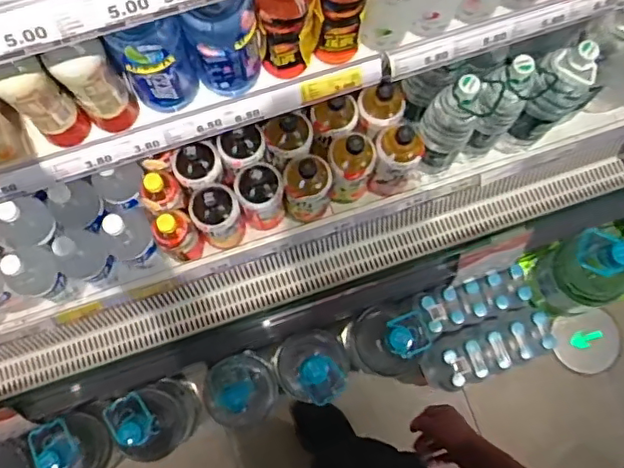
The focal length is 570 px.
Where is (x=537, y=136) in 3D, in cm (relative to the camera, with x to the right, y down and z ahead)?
(43.5, -18.8, 112.0)

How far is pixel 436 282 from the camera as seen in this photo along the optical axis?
1414 mm

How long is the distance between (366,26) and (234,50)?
0.620 ft

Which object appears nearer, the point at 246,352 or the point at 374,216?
the point at 374,216

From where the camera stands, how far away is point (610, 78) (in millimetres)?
1093

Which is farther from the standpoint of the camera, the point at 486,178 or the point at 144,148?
the point at 486,178

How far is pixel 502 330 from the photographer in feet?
4.276

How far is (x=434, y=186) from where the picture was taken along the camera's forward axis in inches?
48.39

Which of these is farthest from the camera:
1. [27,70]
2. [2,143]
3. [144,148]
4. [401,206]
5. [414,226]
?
[414,226]

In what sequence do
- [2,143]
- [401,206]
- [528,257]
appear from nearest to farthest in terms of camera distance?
[2,143] < [401,206] < [528,257]

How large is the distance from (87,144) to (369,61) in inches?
16.07

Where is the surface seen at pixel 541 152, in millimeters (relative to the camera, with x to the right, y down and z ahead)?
(477, -169, 1206)

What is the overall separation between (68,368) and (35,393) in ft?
0.304

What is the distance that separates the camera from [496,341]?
129.8 centimetres

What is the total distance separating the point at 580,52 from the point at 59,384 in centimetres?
132.1

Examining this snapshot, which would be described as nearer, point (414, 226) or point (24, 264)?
point (24, 264)

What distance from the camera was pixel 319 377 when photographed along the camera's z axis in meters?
1.191

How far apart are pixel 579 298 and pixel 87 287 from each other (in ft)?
3.518

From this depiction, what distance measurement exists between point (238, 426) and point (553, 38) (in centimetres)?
117.6

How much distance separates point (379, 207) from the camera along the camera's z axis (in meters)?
1.190

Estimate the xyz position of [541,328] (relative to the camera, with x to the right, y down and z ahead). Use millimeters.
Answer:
(528, 218, 1331)

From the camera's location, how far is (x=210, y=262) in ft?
3.743

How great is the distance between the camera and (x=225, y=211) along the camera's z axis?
99.5 cm
